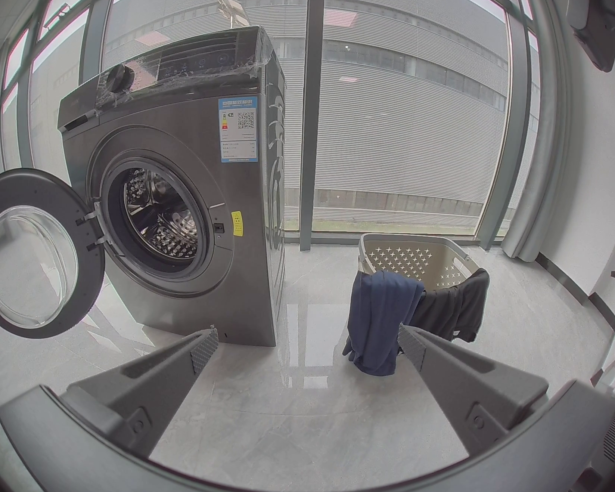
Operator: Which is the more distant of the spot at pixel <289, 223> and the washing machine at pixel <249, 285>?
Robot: The spot at pixel <289, 223>.
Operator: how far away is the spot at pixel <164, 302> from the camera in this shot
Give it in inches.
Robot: 20.2 in.
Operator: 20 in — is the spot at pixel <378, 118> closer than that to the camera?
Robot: No.
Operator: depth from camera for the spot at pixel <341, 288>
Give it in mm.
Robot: 918 mm.
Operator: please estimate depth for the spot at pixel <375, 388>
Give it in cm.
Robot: 51.7 cm.
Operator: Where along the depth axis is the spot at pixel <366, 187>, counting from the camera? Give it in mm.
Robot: 1147 mm.
